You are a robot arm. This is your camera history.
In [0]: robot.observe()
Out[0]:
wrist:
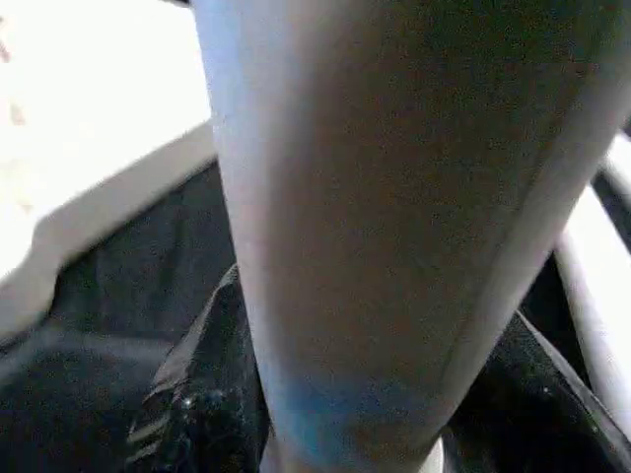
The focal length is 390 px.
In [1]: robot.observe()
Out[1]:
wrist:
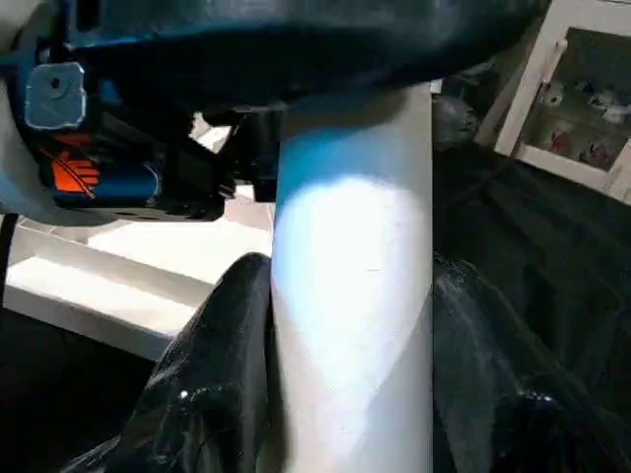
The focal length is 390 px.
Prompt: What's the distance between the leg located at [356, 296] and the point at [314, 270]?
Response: ~1.1 centimeters.

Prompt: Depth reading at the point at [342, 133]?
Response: ~9.5 centimeters.

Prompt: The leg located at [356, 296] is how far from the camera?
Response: ~8.7 centimeters.

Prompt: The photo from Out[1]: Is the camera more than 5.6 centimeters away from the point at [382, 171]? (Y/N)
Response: Y.

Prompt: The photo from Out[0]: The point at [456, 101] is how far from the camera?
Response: ~3.7 centimeters.

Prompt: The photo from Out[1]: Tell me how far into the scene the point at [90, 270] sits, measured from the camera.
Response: ~32.4 centimeters.

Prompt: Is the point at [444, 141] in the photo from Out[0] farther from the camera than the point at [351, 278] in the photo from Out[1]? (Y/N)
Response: N.

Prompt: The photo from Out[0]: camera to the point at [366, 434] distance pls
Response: ~7.3 centimeters.

